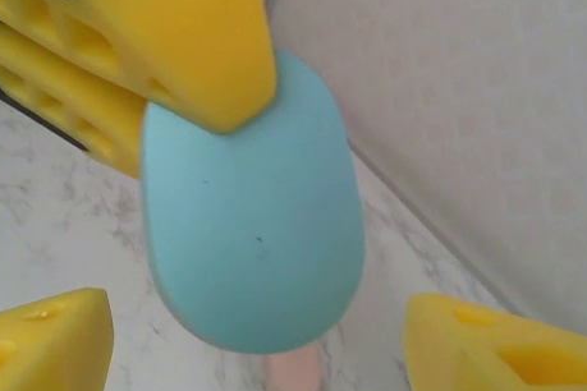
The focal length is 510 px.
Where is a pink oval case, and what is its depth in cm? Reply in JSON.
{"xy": [294, 382], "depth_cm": 37.4}
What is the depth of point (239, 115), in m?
0.092
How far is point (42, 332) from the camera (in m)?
0.073
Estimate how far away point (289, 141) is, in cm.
9.5
